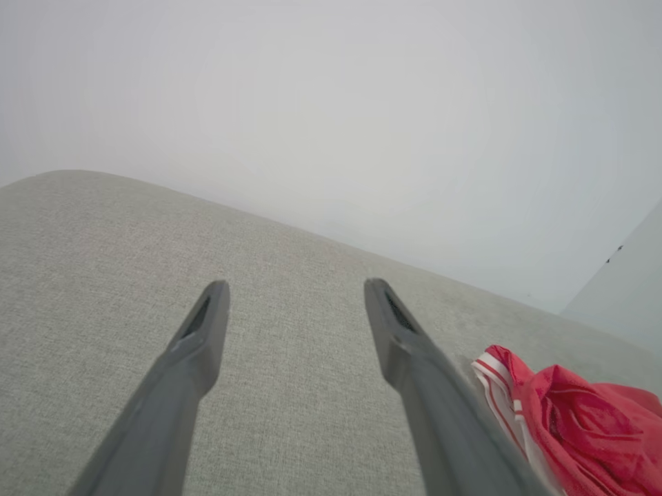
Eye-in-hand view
Q1. The garment near [584, 419] and the surface at [171, 61]: which is further from the camera?
A1. The surface at [171, 61]

Q2. How much extra depth does the surface at [617, 301] have over the surface at [252, 57]? Round it. Write numbers in words.
A2. Thirty-nine centimetres

Q3. Compute the depth of the surface at [603, 63] in camera coordinates. Round it. Write numbers in words.
A3. Fifty-six centimetres

Q4. From the surface at [252, 57], how far is the surface at [563, 401]? Round it. Write numbers in words.
A4. Fifty-seven centimetres

